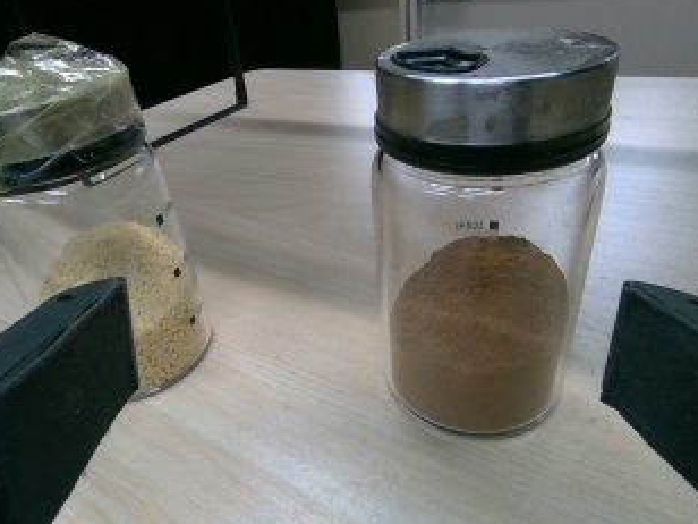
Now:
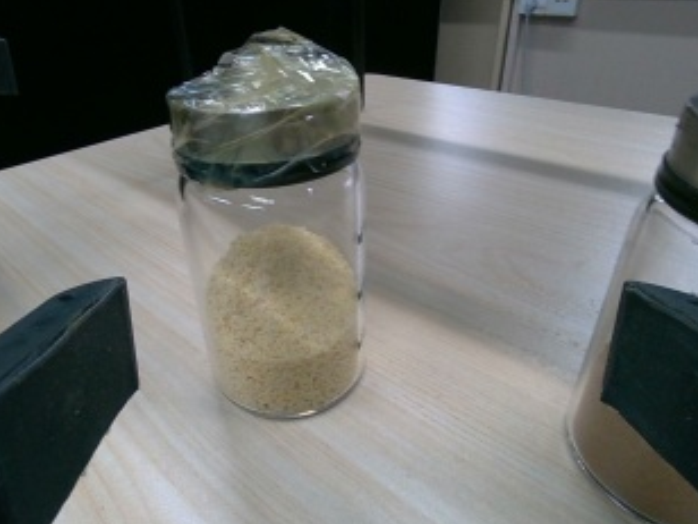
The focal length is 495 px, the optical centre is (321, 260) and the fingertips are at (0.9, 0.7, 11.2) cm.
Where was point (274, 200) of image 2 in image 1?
[67, 193]
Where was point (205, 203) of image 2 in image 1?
[4, 207]
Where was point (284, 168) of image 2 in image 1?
[49, 163]
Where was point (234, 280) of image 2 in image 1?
[66, 277]
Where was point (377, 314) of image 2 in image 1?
[231, 292]
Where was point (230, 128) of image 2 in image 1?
out of view
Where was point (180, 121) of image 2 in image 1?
out of view
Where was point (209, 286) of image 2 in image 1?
[43, 287]
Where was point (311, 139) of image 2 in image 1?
[71, 132]
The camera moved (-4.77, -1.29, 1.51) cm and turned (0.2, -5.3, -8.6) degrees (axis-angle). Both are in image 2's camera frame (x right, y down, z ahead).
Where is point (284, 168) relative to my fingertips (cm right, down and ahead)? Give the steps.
In image 1: (49, 163)
Lens distortion: small
With the camera's turn undone = (49, 163) rotated by (-0.2, 5.3, 8.6) degrees = (122, 134)
Parallax in x = 122 - 284 = -162 px
Pixels from centre = 122 - 321 = -199 px
Depth = (focal length * move right - pixels from centre * move ahead) / parallax = (495 * (-4.77) - (-199) * 1.51) / (-162) = (-2361.15 - (-300.49)) / (-162) = -2060.66 / (-162) = 12.7 cm
Right of the camera = (x - centre x) * depth / focal length = (284 - 321) * 12.7 / 495 = -0.9 cm
Down from the camera = (y - centre y) * depth / focal length = (168 - 260) * 12.7 / 495 = -2.4 cm
From the fingertips = (right, down, depth) - fingertips = (-0.9, -2.4, 12.7) - (0.9, 0.7, 11.2) = (-1.8, -3.1, 1.5) cm
Between the fingers? no
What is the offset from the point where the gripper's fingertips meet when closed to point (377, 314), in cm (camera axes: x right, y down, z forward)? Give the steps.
In image 1: (231, 292)
Lens distortion: small
With the camera's turn undone = (231, 292) rotated by (-0.2, 5.3, 8.6) degrees = (274, 283)
Parallax in x = 274 - 377 = -103 px
Pixels from centre = 274 - 321 = -47 px
Depth = (focal length * move right - pixels from centre * move ahead) / parallax = (495 * (-4.77) - (-47) * 1.51) / (-103) = (-2361.15 - (-70.97)) / (-103) = -2290.18 / (-103) = 22.2 cm
Right of the camera = (x - centre x) * depth / focal length = (377 - 321) * 22.2 / 495 = 2.5 cm
Down from the camera = (y - centre y) * depth / focal length = (314 - 260) * 22.2 / 495 = 2.4 cm
From the fingertips = (right, down, depth) - fingertips = (2.5, 2.4, 22.2) - (0.9, 0.7, 11.2) = (1.6, 1.7, 11.0) cm
Between the fingers? no
